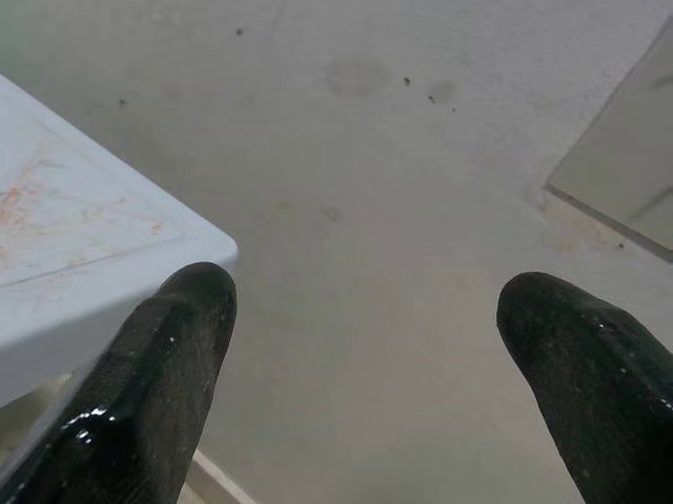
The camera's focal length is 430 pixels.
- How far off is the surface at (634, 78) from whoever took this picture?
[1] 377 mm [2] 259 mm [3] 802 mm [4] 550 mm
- [1]
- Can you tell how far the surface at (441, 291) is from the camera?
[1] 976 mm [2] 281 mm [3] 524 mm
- [3]
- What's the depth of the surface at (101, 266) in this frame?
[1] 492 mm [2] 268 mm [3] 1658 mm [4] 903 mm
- [2]
